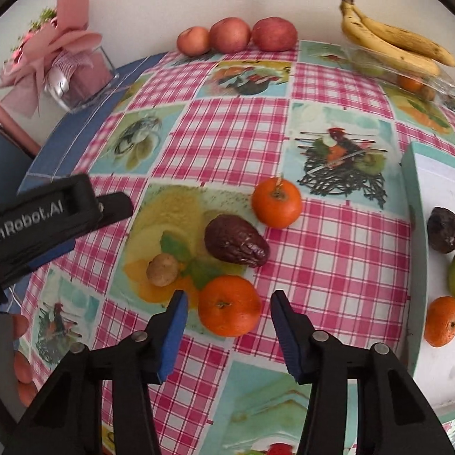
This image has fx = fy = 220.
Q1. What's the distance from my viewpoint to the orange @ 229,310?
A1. Somewhere near 11.3 centimetres.

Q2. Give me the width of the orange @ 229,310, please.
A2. Roughly 3.6 centimetres.

